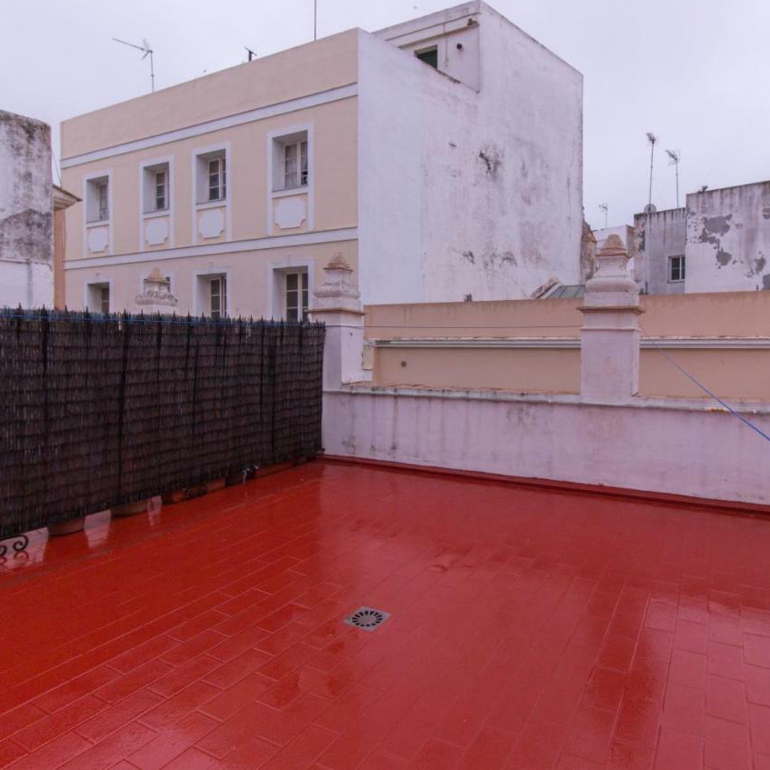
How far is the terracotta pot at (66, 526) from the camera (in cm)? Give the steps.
Edge pixels: (47, 532), (85, 523)
Physical span ≈ 31.2 cm
Apparent span = √((85 − 47)² + (532 − 523)²) = 39 px
Focal length ≈ 620 px
Distance = focal length × physical span / apparent span = 620 × 31.2 / 39 = 496.0 cm
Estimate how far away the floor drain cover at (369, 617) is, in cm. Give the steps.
Edge pixels: (348, 614), (383, 623)
Physical span ≈ 21.0 cm
Apparent span = √((383 − 348)² + (623 − 614)²) = 36 px
Distance = focal length × physical span / apparent span = 620 × 21.0 / 36 = 361.7 cm
